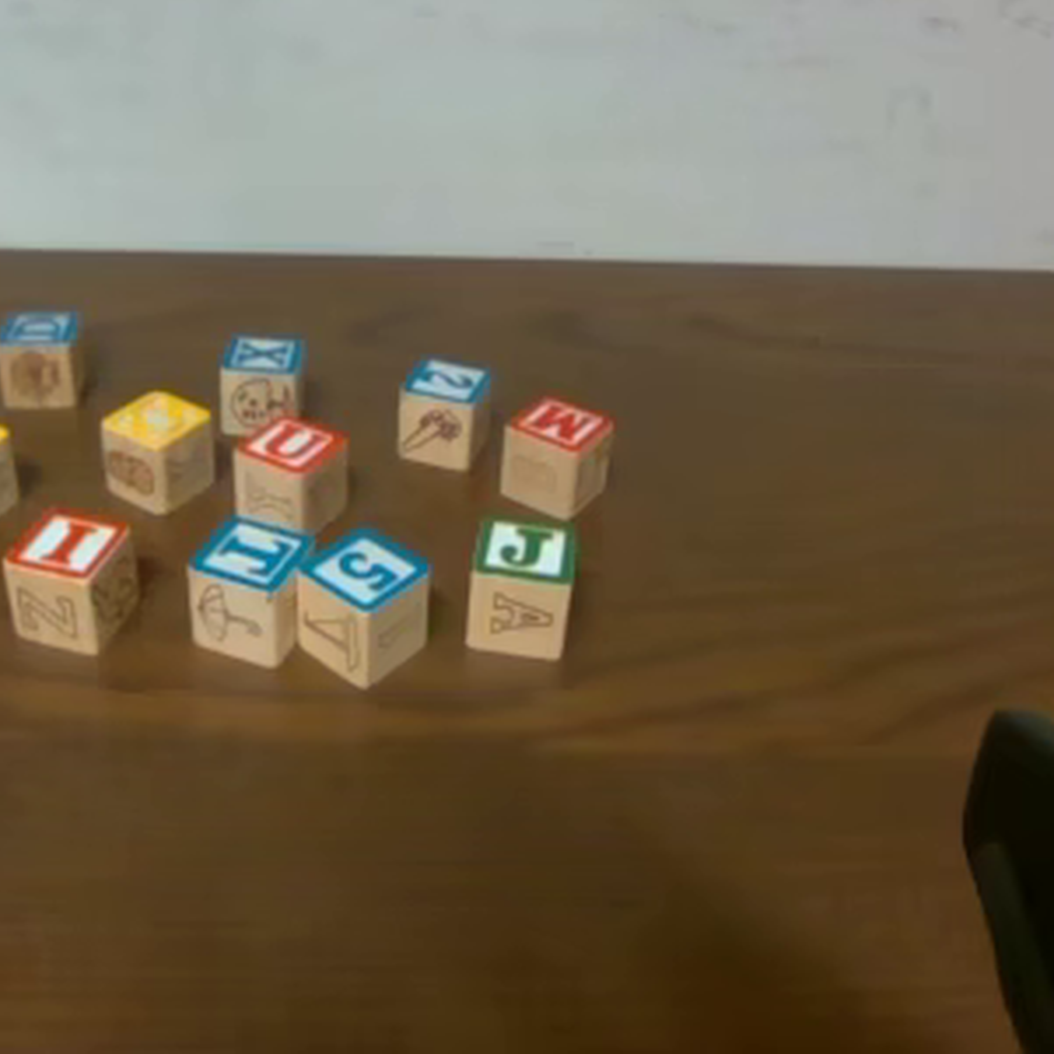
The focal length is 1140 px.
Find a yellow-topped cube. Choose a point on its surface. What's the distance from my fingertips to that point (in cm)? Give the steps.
Where the fingertips would meet: pixel (365, 836), depth ≈ 9.5 cm
Yellow-topped cube: pixel (155, 439), depth ≈ 40.0 cm
Forward = object depth - fingertip depth = 40.0 - 9.5 = 30.5 cm
Right of the fingertips ≈ -7.4 cm
Down from the fingertips ≈ -2.8 cm
Total distance = sqrt(forward^2 + right^2 + down^2) = sqrt(30.5^2 + (-7.4)^2 + (-2.8)^2) = 31.5 cm
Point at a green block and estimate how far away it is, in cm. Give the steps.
Location: (530, 551)
Opposite edges: (479, 545), (576, 555)
Span in pixels = sqrt((576 - 479)^2 + (555 - 545)^2) = 98 px
True span ≈ 2.9 cm
Distance from the camera = focal length * true span / span in pixels = 1140 * 2.9 / 98 = 33.7 cm
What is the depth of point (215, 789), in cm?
30.4
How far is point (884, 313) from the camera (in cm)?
56.8
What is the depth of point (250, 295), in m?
0.574
